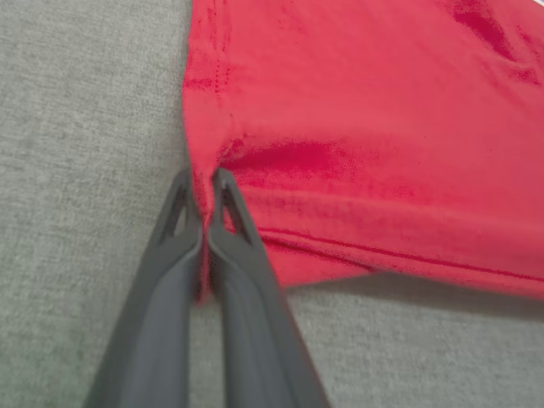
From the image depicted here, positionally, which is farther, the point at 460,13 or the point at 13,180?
the point at 460,13

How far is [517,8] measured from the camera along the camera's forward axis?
30.7 centimetres

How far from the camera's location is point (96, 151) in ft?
0.420

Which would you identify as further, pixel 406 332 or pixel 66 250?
pixel 406 332

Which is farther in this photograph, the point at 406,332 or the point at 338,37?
the point at 338,37

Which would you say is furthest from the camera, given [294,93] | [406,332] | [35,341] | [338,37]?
[338,37]

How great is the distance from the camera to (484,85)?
0.234 m

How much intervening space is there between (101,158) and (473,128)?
0.168m

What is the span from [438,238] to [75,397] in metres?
0.119

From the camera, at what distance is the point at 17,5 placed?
0.149m

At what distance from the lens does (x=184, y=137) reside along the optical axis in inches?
5.66

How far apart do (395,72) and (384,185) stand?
0.082 meters

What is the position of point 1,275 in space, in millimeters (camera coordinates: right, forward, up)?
(-69, 102, -19)

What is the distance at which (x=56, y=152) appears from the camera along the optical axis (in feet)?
0.403

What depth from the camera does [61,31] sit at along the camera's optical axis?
15.0cm

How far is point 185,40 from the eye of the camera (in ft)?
0.566

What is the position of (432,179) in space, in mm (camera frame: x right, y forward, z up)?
(61, 171, 10)

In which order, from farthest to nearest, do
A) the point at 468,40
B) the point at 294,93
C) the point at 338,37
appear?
the point at 468,40 > the point at 338,37 > the point at 294,93

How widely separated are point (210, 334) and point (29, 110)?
0.299 ft

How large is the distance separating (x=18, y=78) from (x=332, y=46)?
0.146 meters

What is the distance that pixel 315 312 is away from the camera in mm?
130

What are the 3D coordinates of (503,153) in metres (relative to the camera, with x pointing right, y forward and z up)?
(0.104, 0.200, 0.024)

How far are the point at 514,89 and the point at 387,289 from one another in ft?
0.538
